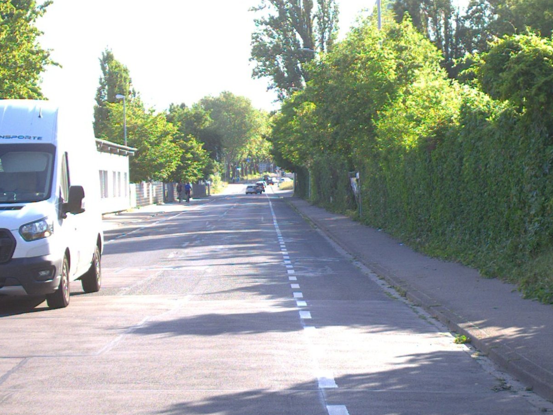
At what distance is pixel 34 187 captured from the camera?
70.7 ft

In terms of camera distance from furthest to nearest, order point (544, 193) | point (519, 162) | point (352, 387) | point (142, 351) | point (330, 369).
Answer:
point (519, 162) > point (544, 193) > point (142, 351) > point (330, 369) > point (352, 387)

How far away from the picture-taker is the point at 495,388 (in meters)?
12.3

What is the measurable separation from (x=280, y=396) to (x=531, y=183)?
1293cm

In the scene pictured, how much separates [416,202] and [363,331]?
24967 mm

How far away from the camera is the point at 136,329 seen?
17.3m

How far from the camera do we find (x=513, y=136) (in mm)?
25358

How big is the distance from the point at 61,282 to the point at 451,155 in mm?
15222

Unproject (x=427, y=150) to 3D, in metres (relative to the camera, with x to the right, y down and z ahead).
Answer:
(3.64, -1.35, 38.06)

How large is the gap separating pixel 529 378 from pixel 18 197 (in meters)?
9.69

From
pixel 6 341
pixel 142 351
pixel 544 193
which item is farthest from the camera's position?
pixel 544 193

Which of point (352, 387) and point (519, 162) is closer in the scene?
point (352, 387)

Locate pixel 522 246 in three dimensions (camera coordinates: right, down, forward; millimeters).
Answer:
(3904, 609, 24968)

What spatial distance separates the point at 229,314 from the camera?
63.3 ft

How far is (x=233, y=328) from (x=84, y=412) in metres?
6.27

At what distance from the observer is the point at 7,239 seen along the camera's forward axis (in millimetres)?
19330

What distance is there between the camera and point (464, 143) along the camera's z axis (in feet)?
103

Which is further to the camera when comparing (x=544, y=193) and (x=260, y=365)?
(x=544, y=193)

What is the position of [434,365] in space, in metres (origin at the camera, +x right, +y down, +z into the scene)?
(1.39, 1.37, 13.79)

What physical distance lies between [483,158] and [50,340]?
14.0m

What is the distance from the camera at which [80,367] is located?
13.8 meters

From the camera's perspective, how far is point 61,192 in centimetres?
2144

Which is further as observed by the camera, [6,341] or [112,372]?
[6,341]
